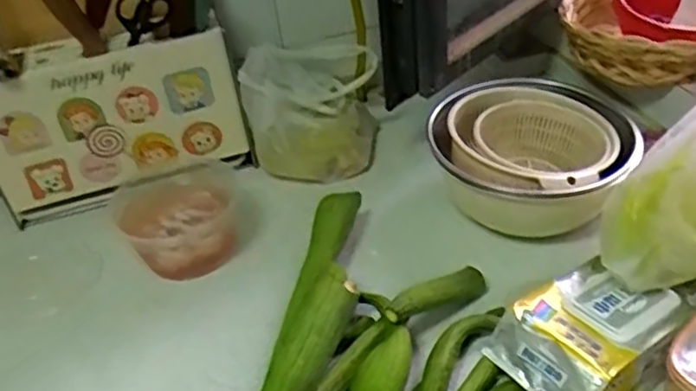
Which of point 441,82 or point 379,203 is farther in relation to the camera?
point 379,203

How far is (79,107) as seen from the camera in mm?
884

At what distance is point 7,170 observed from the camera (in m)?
0.919

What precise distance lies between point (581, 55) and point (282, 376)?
0.630 m

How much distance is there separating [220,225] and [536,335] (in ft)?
1.401

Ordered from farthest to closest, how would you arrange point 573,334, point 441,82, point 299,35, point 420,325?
1. point 299,35
2. point 441,82
3. point 420,325
4. point 573,334

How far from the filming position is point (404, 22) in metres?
0.851

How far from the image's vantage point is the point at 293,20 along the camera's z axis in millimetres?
1127

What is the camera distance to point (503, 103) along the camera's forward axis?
896 mm

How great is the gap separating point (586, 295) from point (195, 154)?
586 millimetres

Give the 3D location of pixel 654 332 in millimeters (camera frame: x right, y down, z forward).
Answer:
(283, 126, 616)

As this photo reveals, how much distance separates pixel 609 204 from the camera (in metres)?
0.663

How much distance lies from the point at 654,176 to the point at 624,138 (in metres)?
0.226

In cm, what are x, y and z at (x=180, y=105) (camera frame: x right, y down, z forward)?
(-23.5, -12.7, 93.9)

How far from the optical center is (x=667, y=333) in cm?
62.1

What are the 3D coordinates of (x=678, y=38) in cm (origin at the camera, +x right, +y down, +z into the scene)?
(43.8, -20.8, 88.7)

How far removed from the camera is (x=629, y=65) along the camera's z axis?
90.1cm

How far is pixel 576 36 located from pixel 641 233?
1.356ft

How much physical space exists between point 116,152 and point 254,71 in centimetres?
23.3

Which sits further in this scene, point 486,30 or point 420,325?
point 486,30

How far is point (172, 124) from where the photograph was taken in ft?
3.125

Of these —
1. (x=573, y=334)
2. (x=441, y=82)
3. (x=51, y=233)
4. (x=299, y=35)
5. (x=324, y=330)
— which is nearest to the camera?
(x=573, y=334)

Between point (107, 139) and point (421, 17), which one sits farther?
point (107, 139)
